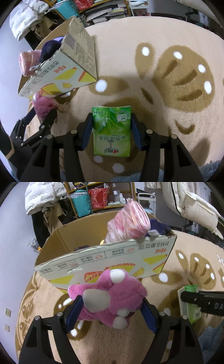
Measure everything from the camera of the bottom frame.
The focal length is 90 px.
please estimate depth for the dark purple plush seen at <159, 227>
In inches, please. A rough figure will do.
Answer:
The depth is 4 in.
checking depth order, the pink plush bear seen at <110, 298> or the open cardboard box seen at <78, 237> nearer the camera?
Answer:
The pink plush bear is nearer.
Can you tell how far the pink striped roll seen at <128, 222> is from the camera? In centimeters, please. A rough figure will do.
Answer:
8 cm from the camera.
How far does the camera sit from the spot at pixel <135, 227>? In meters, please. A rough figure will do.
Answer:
It's 0.08 m away.
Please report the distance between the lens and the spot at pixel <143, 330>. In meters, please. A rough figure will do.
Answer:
About 0.13 m.
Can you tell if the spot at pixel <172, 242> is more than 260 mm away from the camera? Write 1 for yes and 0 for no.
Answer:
0
